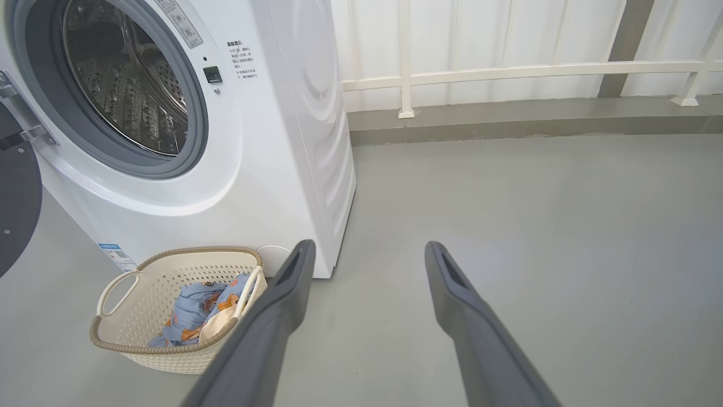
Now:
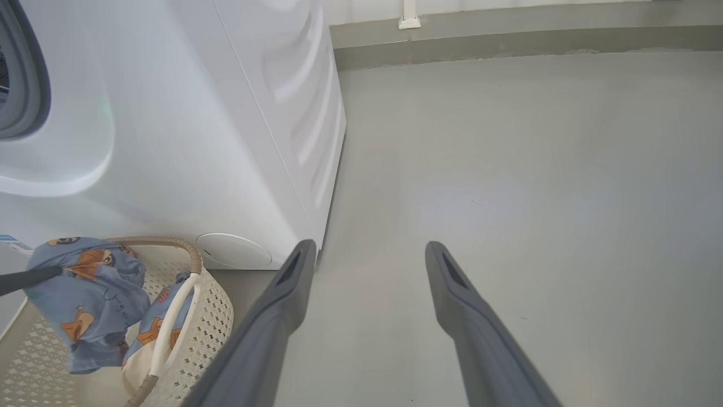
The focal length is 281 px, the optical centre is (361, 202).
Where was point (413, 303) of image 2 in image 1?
[399, 301]
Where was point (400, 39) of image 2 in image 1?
[398, 126]
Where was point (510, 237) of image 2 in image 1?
[469, 261]
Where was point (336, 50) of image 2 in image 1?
[351, 131]
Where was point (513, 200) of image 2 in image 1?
[474, 238]
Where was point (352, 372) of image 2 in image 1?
[355, 342]
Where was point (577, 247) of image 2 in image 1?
[515, 268]
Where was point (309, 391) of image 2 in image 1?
[325, 353]
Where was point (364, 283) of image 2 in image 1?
[365, 289]
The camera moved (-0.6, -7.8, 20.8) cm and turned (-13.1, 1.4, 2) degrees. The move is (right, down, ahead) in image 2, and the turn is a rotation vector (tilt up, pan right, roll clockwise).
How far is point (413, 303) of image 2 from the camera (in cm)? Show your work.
Match in image 1: (399, 301)
Lens distortion: small
Without the rotation = (399, 301) rotated by (13.1, -1.4, -2) degrees = (392, 232)
Disparity in y = 232 - 303 = -71 px
Pixels from centre = 232 - 202 = 30 px
Depth = (focal length × move down - pixels from centre × move ahead) / disparity = (281 × (-7.8) - 30 × 20.8) / (-71) = (-2191.8 - 624) / (-71) = -2815.8 / (-71) = 39.7 cm
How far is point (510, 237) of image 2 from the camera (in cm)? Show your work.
Match in image 1: (469, 261)
Lens distortion: small
Without the rotation = (469, 261) rotated by (13.1, -1.4, -2) degrees = (460, 192)
Disparity in x = 460 - 510 = -50 px
Pixels from centre = 460 - 361 = 99 px
Depth = (focal length × move right - pixels from centre × move ahead) / disparity = (281 × (-0.6) - 99 × 20.8) / (-50) = (-168.6 - 2059.2) / (-50) = -2227.8 / (-50) = 44.6 cm
